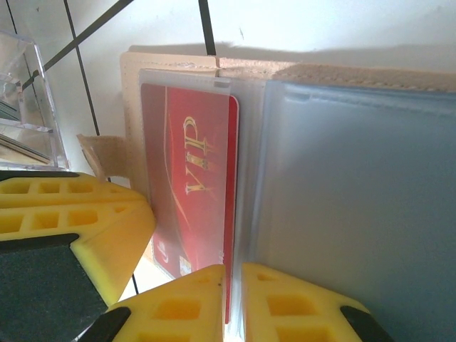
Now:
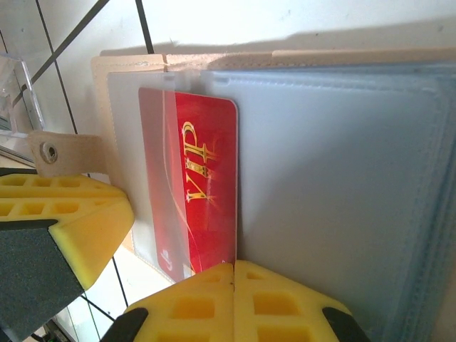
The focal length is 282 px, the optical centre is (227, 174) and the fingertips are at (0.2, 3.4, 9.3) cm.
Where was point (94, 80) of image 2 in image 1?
[122, 76]
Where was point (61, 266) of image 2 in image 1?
[84, 285]
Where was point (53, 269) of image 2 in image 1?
[75, 289]
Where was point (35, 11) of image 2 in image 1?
out of view
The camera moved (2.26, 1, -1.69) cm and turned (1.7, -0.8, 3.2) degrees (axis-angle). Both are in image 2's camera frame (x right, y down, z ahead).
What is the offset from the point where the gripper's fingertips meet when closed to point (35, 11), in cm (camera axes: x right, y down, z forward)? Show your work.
In image 1: out of view, so can't triangulate
Depth: about 17.1 cm
Right of the camera: about -11.8 cm
Down from the camera: about -10.0 cm
Offset = (right, down, depth) - fingertips = (-11.8, -10.0, 17.1) - (0.2, 3.4, 9.3) = (-12.0, -13.4, 7.8) cm
Is that point where the fingertips would close? no
